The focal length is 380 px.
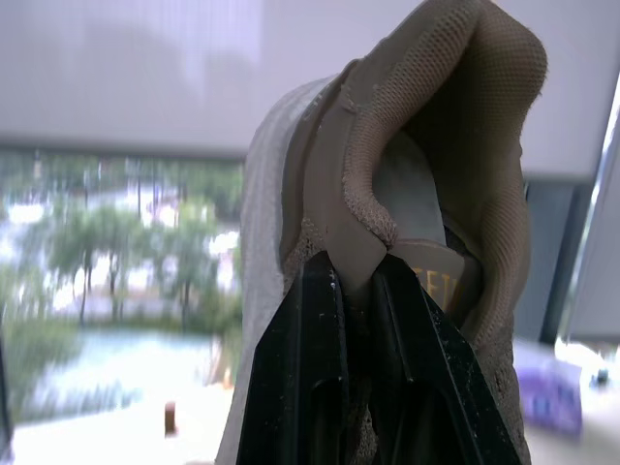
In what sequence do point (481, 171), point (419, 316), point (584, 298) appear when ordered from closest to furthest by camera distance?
point (419, 316) → point (481, 171) → point (584, 298)

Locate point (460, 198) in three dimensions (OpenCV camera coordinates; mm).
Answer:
(40, -9, 104)

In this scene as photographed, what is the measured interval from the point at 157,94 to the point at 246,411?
0.659 m

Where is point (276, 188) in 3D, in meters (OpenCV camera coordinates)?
(-0.012, -0.013, 0.120)

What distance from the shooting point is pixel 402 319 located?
6.8 cm

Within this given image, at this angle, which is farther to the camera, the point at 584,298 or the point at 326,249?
the point at 584,298

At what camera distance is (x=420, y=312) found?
0.070m

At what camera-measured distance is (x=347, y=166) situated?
0.076 meters

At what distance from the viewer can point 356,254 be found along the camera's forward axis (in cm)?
7.8

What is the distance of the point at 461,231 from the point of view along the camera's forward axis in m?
0.103

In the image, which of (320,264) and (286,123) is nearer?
(320,264)

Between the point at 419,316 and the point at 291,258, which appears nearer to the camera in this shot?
the point at 419,316

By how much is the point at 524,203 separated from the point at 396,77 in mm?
48

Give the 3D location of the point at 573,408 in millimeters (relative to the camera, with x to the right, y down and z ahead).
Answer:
(369, 254, 540)

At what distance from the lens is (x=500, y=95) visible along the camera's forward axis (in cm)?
7.8

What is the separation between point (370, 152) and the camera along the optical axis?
77 millimetres

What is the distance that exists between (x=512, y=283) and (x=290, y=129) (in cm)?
7.6

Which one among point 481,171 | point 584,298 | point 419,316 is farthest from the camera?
point 584,298

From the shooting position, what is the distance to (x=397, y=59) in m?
0.072

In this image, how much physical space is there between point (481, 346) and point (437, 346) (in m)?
0.025

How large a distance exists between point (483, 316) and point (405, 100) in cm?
5.1

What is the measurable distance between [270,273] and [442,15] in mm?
78

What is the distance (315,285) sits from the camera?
7.3 cm
